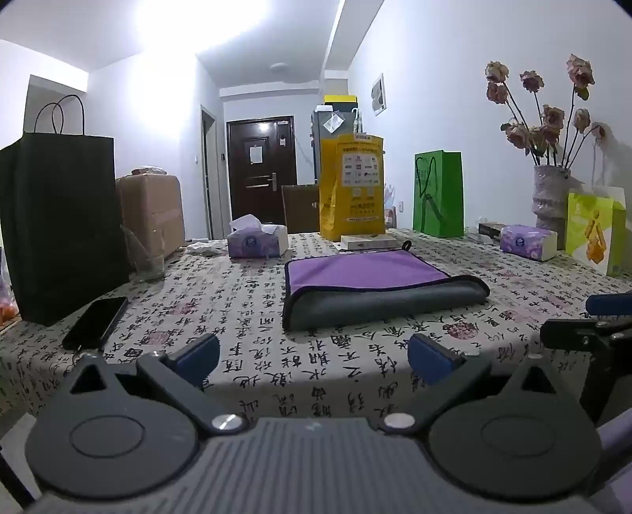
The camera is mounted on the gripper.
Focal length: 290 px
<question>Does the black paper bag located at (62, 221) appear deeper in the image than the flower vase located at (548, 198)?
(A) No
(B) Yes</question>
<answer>A</answer>
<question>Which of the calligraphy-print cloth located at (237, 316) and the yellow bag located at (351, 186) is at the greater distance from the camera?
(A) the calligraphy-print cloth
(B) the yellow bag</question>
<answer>B</answer>
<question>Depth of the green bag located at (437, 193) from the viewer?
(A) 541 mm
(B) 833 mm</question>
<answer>B</answer>
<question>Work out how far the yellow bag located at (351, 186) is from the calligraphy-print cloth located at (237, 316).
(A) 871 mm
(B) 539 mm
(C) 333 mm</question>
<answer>B</answer>
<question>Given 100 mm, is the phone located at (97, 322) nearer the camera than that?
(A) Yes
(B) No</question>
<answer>B</answer>
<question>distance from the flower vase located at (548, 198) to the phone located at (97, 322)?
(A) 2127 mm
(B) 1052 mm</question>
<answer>B</answer>
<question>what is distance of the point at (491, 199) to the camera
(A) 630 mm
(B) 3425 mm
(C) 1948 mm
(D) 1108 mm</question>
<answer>D</answer>
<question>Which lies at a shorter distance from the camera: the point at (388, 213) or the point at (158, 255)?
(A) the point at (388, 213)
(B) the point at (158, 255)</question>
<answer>B</answer>
